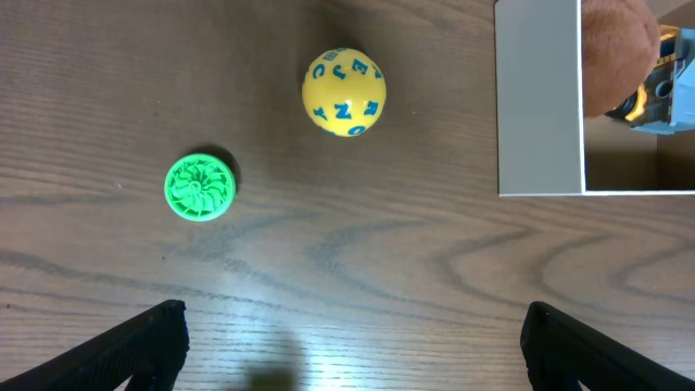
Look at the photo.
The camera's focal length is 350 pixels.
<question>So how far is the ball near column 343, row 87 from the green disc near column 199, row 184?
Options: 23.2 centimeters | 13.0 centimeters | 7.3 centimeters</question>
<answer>13.0 centimeters</answer>
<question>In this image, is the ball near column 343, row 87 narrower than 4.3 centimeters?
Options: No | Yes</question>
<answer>No</answer>
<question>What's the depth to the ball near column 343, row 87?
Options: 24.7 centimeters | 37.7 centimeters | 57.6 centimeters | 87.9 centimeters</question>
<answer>24.7 centimeters</answer>
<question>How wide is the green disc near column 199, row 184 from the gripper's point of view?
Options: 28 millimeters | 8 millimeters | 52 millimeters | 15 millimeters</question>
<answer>52 millimeters</answer>
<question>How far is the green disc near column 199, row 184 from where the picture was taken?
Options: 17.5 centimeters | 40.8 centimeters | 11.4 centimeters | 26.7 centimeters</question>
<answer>26.7 centimeters</answer>
